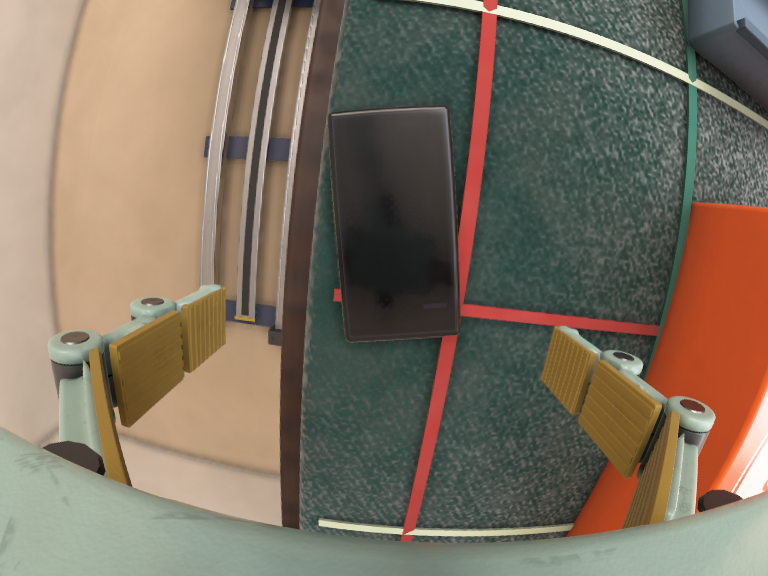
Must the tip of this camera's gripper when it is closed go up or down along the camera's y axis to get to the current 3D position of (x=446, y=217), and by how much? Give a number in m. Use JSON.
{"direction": "up", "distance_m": 0.069}

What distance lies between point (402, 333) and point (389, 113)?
0.464 ft

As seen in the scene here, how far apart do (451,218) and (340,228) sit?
0.070m

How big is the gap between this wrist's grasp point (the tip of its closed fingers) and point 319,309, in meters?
0.077

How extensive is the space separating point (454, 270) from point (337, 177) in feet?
0.309

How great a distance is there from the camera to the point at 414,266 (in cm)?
24.4

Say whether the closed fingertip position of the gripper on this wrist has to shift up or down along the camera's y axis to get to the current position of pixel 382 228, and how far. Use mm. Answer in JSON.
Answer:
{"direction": "up", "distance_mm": 62}

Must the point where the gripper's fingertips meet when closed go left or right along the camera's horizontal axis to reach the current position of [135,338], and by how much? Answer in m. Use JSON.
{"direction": "left", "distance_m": 0.089}

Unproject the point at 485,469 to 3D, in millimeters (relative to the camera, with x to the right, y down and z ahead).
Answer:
(83, 149, 287)

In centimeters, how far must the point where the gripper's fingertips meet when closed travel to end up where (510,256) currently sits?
10.7

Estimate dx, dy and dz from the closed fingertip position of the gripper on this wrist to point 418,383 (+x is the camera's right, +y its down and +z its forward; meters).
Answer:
(0.022, 0.043, 0.071)

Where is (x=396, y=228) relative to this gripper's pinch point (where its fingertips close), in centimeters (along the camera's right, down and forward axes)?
(0.5, -6.2, 4.0)

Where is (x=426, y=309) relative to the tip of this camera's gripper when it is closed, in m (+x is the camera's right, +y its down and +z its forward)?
(0.025, -0.011, 0.051)

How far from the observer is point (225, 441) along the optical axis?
112.7cm

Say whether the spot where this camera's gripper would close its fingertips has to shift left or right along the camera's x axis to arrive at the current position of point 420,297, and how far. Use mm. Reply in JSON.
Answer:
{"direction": "right", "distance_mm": 21}

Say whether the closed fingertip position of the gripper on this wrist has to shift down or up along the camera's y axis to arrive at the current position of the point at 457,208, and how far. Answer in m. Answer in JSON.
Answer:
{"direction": "up", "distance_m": 0.077}

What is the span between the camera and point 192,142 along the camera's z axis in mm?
929

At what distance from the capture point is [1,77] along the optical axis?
0.595 meters

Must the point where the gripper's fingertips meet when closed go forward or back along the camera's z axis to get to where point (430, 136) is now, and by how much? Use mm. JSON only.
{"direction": "forward", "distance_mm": 28}

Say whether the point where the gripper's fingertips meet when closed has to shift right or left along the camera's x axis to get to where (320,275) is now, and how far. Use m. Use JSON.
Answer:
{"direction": "left", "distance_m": 0.045}
